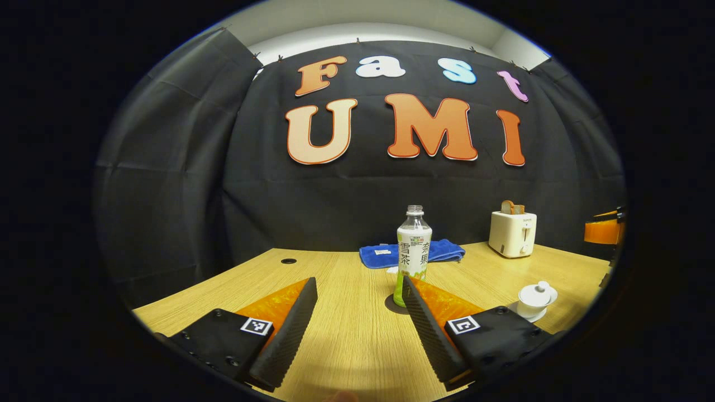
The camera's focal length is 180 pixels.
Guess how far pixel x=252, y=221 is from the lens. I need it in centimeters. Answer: 67.6
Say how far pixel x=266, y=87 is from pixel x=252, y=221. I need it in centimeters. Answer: 78.1
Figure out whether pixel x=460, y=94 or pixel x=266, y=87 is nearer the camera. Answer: pixel x=460, y=94
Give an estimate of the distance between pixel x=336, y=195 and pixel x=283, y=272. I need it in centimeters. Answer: 34.4
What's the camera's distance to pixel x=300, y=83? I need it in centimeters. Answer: 64.0
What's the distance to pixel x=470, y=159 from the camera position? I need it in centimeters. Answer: 55.7
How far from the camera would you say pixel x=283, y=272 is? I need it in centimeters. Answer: 45.3
